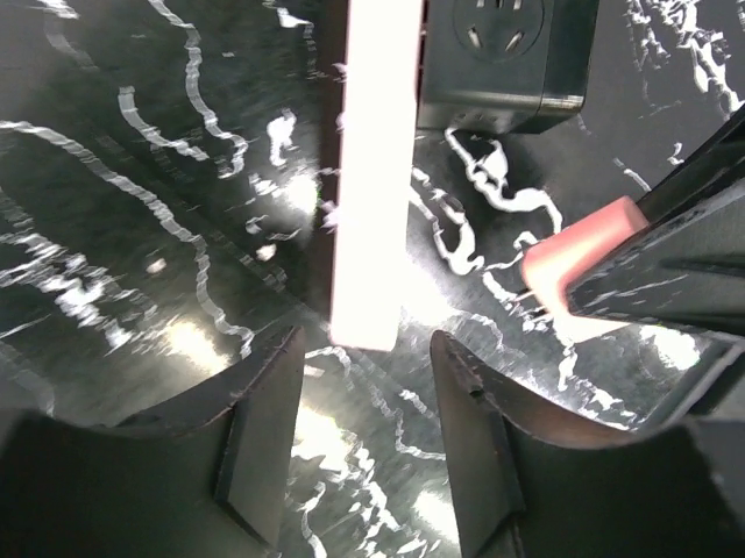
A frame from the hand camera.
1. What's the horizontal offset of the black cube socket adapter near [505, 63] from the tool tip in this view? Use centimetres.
Approximately 4.7 cm to the right.
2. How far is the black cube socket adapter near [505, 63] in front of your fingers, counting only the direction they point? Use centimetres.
That'd be 7.9 cm.
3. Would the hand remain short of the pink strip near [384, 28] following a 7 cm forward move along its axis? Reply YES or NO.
YES
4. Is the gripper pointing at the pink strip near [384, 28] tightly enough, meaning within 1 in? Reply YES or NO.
NO
